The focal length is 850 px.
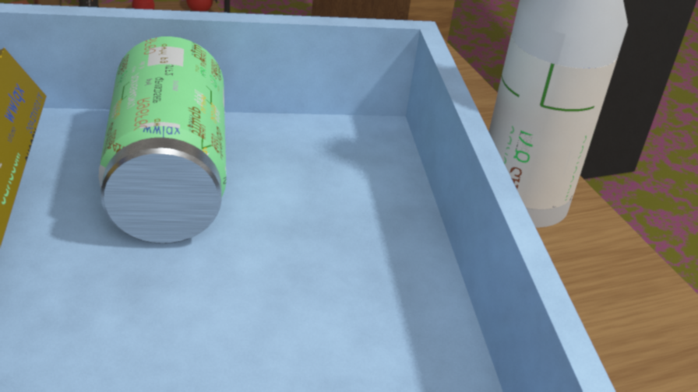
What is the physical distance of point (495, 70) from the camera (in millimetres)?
2381

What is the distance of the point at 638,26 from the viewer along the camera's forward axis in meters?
1.750

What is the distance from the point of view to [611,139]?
1922 millimetres

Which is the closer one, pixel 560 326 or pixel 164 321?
pixel 560 326

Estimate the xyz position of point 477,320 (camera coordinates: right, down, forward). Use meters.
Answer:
(0.071, 0.069, 0.473)

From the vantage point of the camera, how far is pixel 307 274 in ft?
1.605

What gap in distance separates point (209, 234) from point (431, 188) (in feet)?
0.505

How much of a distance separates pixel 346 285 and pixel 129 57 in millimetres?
208

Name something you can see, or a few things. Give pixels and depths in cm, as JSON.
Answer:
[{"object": "jar", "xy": [164, 142], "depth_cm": 46.0}]

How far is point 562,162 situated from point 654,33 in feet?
4.552

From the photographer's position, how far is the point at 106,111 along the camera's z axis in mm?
608

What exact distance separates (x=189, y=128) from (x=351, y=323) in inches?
5.53

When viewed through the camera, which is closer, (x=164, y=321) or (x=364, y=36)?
(x=164, y=321)

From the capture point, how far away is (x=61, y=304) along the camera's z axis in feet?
1.476

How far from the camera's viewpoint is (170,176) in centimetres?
46.5

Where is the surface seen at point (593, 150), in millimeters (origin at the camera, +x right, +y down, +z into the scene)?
(550, -103, 1921)

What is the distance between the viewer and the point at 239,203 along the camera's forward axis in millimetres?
537
